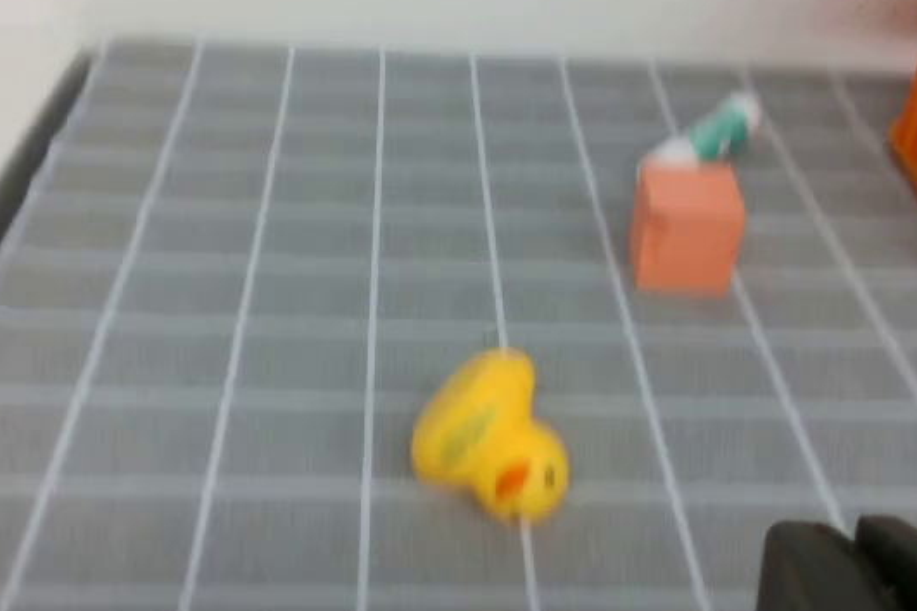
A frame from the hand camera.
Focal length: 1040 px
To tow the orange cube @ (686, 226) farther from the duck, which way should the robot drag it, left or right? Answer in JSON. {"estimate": "right"}
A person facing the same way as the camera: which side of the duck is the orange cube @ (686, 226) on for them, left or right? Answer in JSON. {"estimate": "right"}
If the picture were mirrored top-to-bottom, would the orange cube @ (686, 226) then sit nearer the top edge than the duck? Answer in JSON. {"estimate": "no"}
